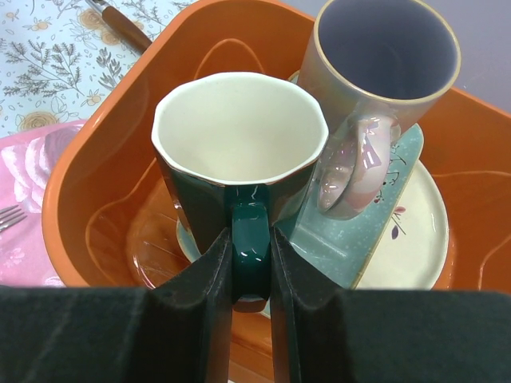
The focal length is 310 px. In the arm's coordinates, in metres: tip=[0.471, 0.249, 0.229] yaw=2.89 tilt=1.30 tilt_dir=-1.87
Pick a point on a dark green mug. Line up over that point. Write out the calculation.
Dark green mug: pixel (208, 200)
Spot straight below the gripper: (252, 235)
Offset right in the image ~ -0.022 m
Offset up in the image ~ 0.010 m
Image right, in the arm's axes = (cos(yaw), sin(yaw)) = (cos(2.89), sin(2.89)) = (-0.969, 0.249)
Image up, in the arm's axes = (-sin(yaw), cos(yaw)) = (-0.249, -0.969)
Move = offset right * image right + offset up * image up = -0.022 * (-0.969, 0.249) + 0.010 * (-0.249, -0.969) = (0.019, -0.015) m
Goal = tip + move = (0.471, 0.249) + (0.019, -0.015) = (0.490, 0.234) m
Length of the move = sqrt(0.019**2 + (-0.015)**2) = 0.024 m
Lined up before the move (within 0.02 m)? 0.024 >= 0.02, so no
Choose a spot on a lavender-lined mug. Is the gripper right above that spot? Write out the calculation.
Lavender-lined mug: pixel (383, 72)
Spot straight below the gripper: (252, 235)
Offset right in the image ~ 0.084 m
Offset up in the image ~ 0.112 m
Image right, in the arm's axes = (cos(yaw), sin(yaw)) = (cos(2.89), sin(2.89)) = (-0.969, 0.249)
Image up, in the arm's axes = (-sin(yaw), cos(yaw)) = (-0.249, -0.969)
Move = offset right * image right + offset up * image up = 0.084 * (-0.969, 0.249) + 0.112 * (-0.249, -0.969) = (-0.109, -0.088) m
Goal = tip + move = (0.471, 0.249) + (-0.109, -0.088) = (0.362, 0.161) m
Length of the move = sqrt((-0.109)**2 + (-0.088)**2) = 0.140 m
Lined up (within 0.02 m)? 0.140 >= 0.02, so no
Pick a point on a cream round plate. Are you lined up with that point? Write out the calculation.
Cream round plate: pixel (415, 248)
Spot straight below the gripper: (252, 235)
Offset right in the image ~ 0.165 m
Offset up in the image ~ 0.027 m (as if seen from straight overhead; perspective puts the point's pixel below the landing spot)
Image right, in the arm's axes = (cos(yaw), sin(yaw)) = (cos(2.89), sin(2.89)) = (-0.969, 0.249)
Image up, in the arm's axes = (-sin(yaw), cos(yaw)) = (-0.249, -0.969)
Move = offset right * image right + offset up * image up = 0.165 * (-0.969, 0.249) + 0.027 * (-0.249, -0.969) = (-0.167, 0.015) m
Goal = tip + move = (0.471, 0.249) + (-0.167, 0.015) = (0.304, 0.264) m
Length of the move = sqrt((-0.167)**2 + 0.015**2) = 0.168 m
Lined up (within 0.02 m)? 0.168 >= 0.02, so no
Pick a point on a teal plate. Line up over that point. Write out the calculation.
Teal plate: pixel (375, 231)
Spot straight below the gripper: (252, 235)
Offset right in the image ~ 0.108 m
Offset up in the image ~ 0.029 m
Image right, in the arm's axes = (cos(yaw), sin(yaw)) = (cos(2.89), sin(2.89)) = (-0.969, 0.249)
Image up, in the arm's axes = (-sin(yaw), cos(yaw)) = (-0.249, -0.969)
Move = offset right * image right + offset up * image up = 0.108 * (-0.969, 0.249) + 0.029 * (-0.249, -0.969) = (-0.112, -0.001) m
Goal = tip + move = (0.471, 0.249) + (-0.112, -0.001) = (0.359, 0.248) m
Length of the move = sqrt((-0.112)**2 + (-0.001)**2) = 0.112 m
Lined up before the move (within 0.02 m)? 0.112 >= 0.02, so no
